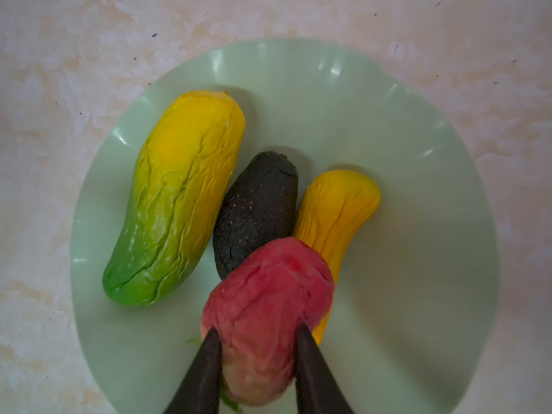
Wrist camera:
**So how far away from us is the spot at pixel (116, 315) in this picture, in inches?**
Its depth is about 5.1 inches.

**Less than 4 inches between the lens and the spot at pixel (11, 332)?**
no

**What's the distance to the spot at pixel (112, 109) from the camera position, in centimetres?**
Depth: 19.7 centimetres.

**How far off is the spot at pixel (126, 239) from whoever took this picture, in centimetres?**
It's roughly 11.6 centimetres from the lens.

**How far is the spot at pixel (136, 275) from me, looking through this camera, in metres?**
Depth: 0.115 metres.

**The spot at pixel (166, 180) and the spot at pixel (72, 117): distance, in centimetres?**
Around 17.4 centimetres.

